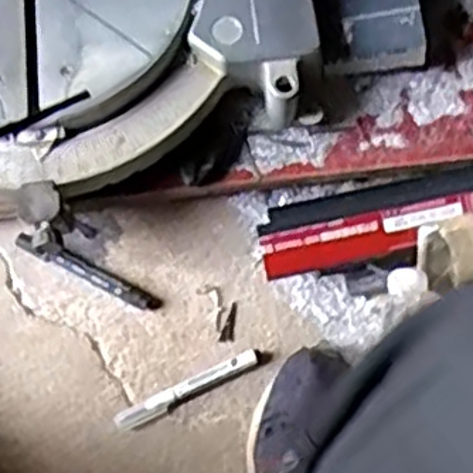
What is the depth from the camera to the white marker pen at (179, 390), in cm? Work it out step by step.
Opposite edges: (117, 427), (260, 352)
Physical size across the line of sight ≈ 13.6 cm
Size in pixels = sqrt((260 - 117)^2 + (427 - 352)^2) = 161 px
Focal length ≈ 850 px
Distance = focal length * physical size / size in pixels = 850 * 13.6 / 161 = 71.8 cm
